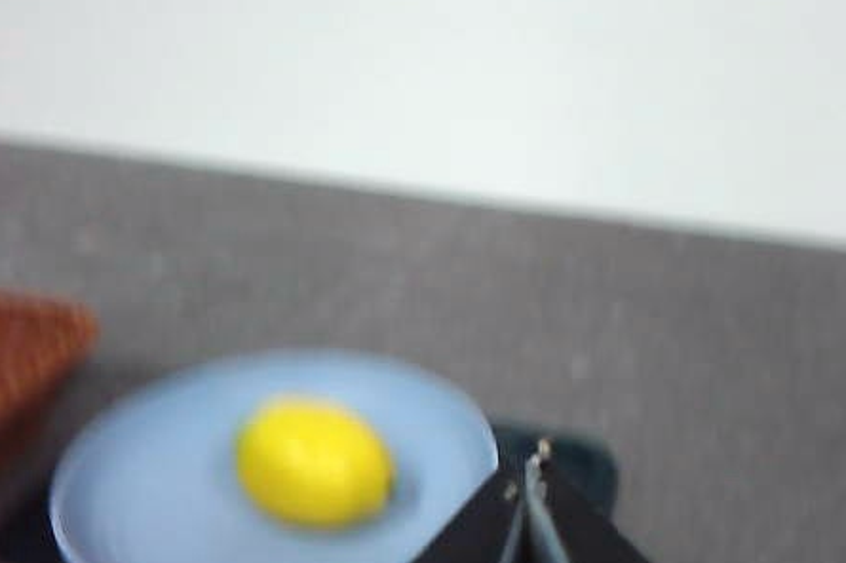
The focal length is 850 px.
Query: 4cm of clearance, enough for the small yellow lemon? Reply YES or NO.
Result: NO
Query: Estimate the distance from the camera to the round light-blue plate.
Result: roughly 39.3cm
